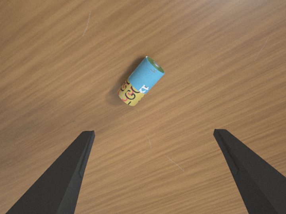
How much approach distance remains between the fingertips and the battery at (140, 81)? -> 2.7 in.
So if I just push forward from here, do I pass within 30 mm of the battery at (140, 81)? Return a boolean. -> True
